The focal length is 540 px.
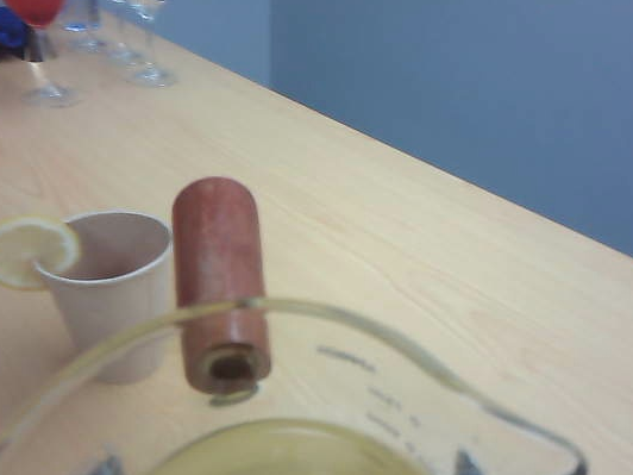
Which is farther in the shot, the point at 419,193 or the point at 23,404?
the point at 419,193

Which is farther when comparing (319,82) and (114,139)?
(319,82)

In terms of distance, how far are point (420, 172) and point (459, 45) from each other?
46.49 inches

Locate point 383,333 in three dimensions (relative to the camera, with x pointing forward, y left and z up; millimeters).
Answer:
(394, -49, -71)

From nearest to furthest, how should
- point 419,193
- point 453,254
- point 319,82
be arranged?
point 453,254, point 419,193, point 319,82

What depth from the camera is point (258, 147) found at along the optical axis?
2.189 feet

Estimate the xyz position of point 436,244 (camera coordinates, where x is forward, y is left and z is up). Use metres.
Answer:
(0.515, -0.115, -0.007)

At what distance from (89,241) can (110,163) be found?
0.914ft

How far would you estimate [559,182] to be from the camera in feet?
5.00

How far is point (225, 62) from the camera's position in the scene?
2328 millimetres

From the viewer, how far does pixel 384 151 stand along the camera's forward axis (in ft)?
2.23

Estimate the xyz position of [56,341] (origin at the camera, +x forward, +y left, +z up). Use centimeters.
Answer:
(38.1, 18.0, -7.2)

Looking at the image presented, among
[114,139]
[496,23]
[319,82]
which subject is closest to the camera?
[114,139]

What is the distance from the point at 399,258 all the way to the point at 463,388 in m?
0.16

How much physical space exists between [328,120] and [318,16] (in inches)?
60.73

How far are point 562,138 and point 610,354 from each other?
1220mm

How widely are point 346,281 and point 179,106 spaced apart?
0.42m

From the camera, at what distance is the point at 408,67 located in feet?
6.06

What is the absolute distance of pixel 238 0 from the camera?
2229 mm

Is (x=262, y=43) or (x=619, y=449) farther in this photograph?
(x=262, y=43)

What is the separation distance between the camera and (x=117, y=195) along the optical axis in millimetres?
548

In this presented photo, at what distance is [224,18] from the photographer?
222.5 centimetres

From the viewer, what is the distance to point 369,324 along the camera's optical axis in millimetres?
400
